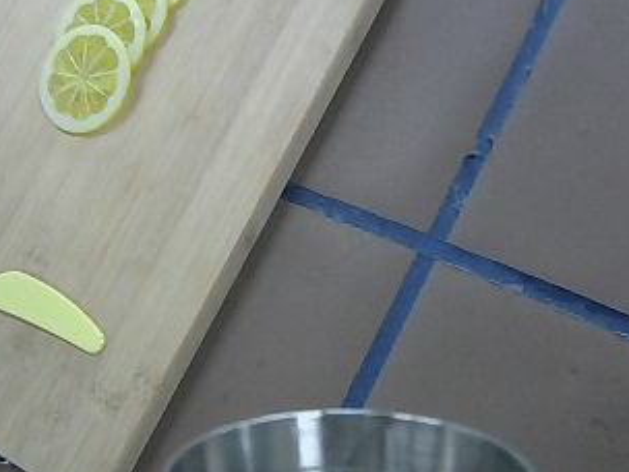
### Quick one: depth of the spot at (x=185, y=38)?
Approx. 52.6 centimetres

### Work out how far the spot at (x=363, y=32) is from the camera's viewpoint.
Approx. 50.5 centimetres

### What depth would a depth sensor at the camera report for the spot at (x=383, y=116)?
Approx. 49.5 centimetres

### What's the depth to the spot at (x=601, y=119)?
Approx. 46.2 centimetres

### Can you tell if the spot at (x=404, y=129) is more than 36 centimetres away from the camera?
Yes

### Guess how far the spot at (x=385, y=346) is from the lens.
Approx. 45.4 centimetres

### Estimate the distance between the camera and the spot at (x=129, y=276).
Approx. 48.6 centimetres

